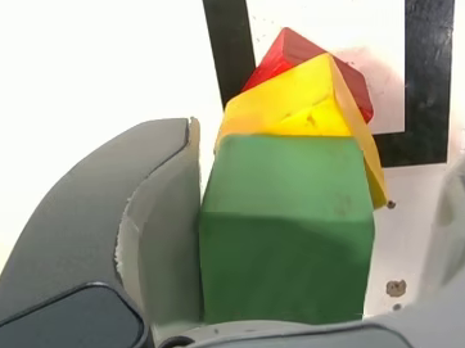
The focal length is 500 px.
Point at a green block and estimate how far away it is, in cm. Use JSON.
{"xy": [285, 218], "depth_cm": 11.1}
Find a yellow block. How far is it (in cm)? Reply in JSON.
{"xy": [306, 100], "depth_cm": 14.4}
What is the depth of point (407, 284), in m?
0.267
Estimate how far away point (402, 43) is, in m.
0.203
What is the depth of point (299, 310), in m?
0.119
